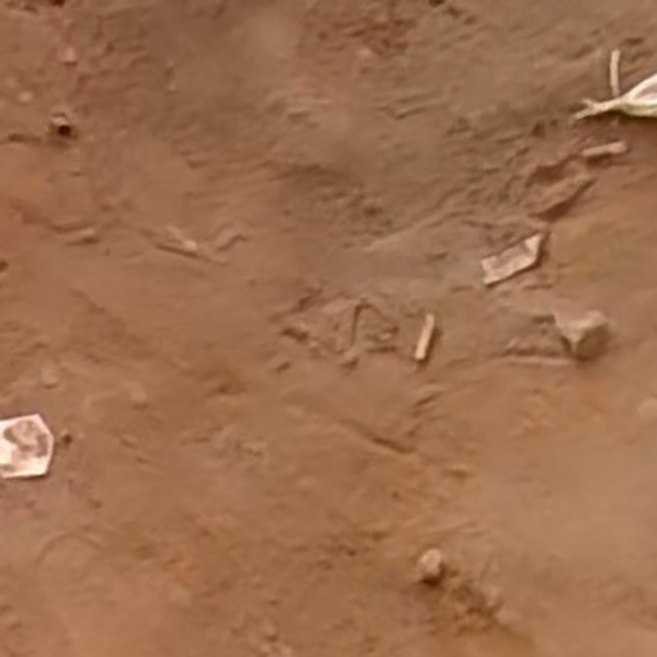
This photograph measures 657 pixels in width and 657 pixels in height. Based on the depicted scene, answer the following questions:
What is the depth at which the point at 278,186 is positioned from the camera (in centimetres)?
117.6

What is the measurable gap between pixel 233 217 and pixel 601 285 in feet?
1.140

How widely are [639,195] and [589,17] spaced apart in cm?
20.5

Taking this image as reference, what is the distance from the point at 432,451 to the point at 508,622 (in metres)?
0.155

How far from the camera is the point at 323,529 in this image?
103.5 cm

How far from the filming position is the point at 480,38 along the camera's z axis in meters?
1.259

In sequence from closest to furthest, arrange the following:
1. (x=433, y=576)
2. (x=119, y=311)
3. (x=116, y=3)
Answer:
(x=433, y=576), (x=119, y=311), (x=116, y=3)

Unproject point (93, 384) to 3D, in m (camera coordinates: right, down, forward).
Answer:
(-0.214, 0.052, 1.095)

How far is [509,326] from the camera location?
3.696 ft

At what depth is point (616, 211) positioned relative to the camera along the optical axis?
46.28 inches

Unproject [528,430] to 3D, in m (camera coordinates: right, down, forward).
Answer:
(0.173, 0.088, 1.081)

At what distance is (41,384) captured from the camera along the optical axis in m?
1.102

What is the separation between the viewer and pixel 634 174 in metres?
1.191

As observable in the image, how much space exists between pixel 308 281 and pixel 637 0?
1.504 feet

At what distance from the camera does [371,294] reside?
113.5cm

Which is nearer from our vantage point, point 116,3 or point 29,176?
point 29,176

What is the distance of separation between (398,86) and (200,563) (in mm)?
518

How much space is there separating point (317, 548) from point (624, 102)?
0.534 m

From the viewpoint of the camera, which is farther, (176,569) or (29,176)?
(29,176)

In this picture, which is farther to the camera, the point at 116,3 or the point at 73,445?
the point at 116,3

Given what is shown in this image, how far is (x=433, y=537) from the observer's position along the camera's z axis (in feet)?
3.383

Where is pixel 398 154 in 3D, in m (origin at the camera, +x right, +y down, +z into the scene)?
(0.068, -0.170, 1.193)

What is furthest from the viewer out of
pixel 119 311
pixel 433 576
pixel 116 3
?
pixel 116 3
